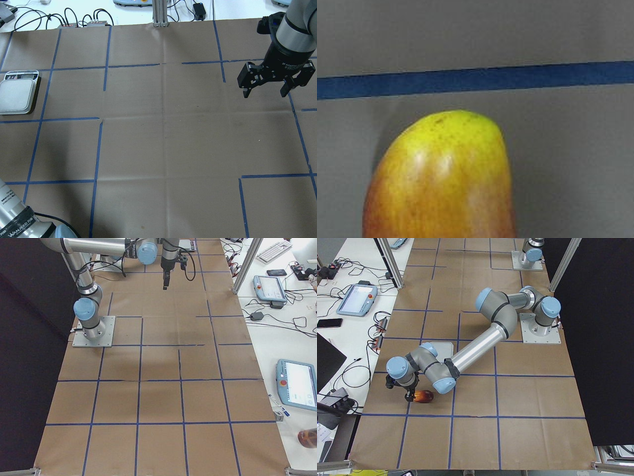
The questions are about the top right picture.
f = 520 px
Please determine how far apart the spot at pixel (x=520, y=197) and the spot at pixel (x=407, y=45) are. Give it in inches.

My estimate is 3.3in.

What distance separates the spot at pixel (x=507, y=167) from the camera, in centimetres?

Estimated at 20.0cm.

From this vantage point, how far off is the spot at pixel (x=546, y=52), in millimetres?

Around 227mm.

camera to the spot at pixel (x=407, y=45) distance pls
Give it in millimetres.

The camera is 224mm from the spot at pixel (x=407, y=45).

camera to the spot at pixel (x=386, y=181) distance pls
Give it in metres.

Its depth is about 0.187m.

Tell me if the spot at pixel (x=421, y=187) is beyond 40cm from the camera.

no

